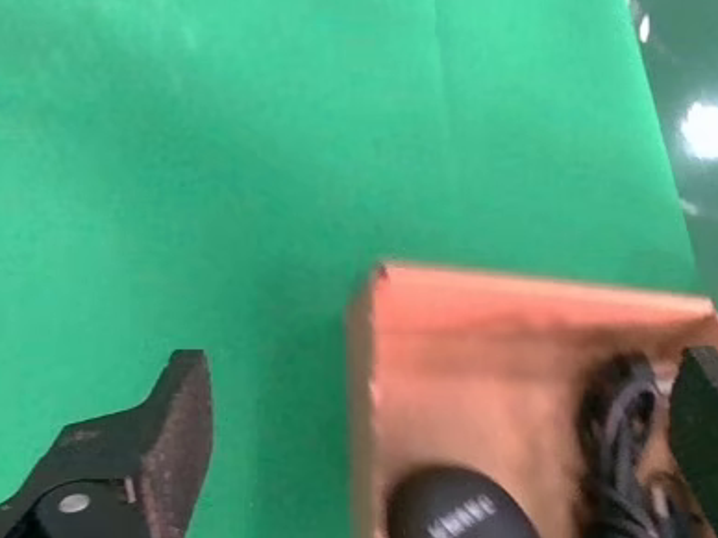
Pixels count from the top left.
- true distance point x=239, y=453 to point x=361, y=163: 0.178 meters
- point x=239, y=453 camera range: 0.349 meters
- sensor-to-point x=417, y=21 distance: 0.510 meters
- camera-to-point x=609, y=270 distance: 0.464 meters
